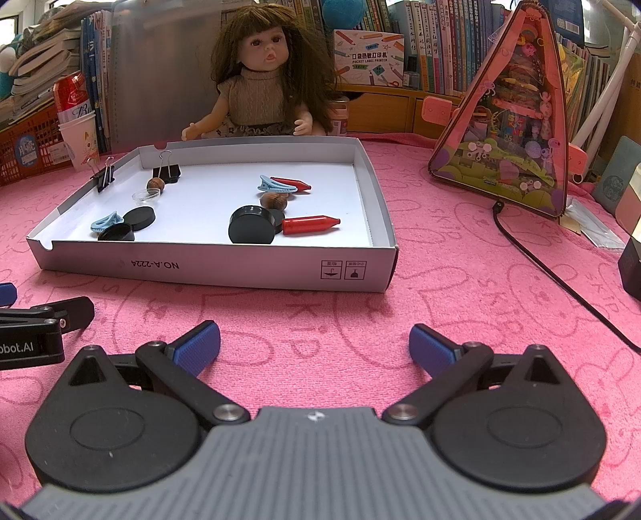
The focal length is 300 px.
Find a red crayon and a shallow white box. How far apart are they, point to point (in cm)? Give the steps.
Red crayon: at (305, 224), depth ≈ 23.2 cm
Shallow white box: at (188, 246), depth ≈ 16.5 cm
Difference in the image plane ≈ 7.0 cm
Depth difference = 23.2 - 16.5 = 6.7 cm
Distance = √(difference in the image plane² + depth difference²) = √(7.0² + 6.7²) = 9.7 cm
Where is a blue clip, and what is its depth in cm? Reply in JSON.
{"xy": [99, 226], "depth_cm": 22.3}
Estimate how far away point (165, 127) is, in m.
0.444
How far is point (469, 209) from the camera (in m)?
0.286
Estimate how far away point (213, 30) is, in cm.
37.0
